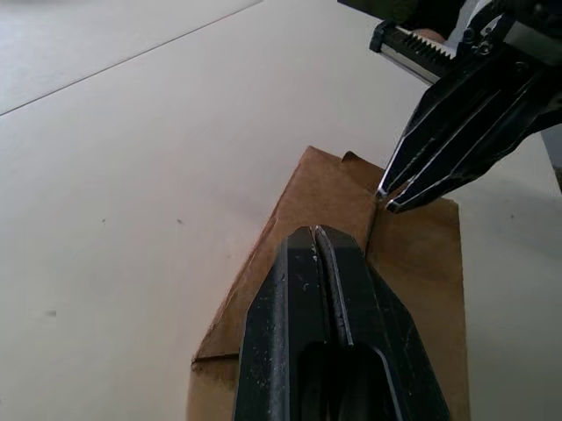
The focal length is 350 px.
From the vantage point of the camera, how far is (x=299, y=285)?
0.066 m

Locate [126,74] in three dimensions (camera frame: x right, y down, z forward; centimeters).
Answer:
(-11.6, -10.1, 25.9)

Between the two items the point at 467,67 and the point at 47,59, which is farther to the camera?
the point at 47,59

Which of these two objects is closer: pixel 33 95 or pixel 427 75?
pixel 427 75

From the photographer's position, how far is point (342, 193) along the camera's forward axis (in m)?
0.127

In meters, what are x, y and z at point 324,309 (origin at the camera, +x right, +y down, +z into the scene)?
(0.008, 0.018, 0.063)

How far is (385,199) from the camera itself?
0.419 ft

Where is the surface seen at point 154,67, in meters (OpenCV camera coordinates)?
(-0.101, -0.113, 0.274)

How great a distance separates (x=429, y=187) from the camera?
0.384 ft

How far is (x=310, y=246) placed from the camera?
7.8 cm

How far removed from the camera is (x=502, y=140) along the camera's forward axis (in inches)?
4.11

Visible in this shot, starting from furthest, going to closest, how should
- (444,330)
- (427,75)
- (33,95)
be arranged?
(33,95)
(427,75)
(444,330)

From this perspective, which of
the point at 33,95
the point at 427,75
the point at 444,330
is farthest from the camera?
the point at 33,95

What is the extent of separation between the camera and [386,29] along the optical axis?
0.152m

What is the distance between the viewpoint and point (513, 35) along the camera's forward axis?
0.111m

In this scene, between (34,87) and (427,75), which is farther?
(34,87)

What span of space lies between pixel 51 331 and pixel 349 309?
12.5 cm

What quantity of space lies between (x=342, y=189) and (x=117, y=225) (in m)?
0.113

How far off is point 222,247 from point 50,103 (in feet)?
0.500

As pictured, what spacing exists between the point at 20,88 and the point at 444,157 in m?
0.255

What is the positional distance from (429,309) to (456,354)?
1.4cm

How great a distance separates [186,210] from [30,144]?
9.8cm

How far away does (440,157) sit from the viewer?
0.108m
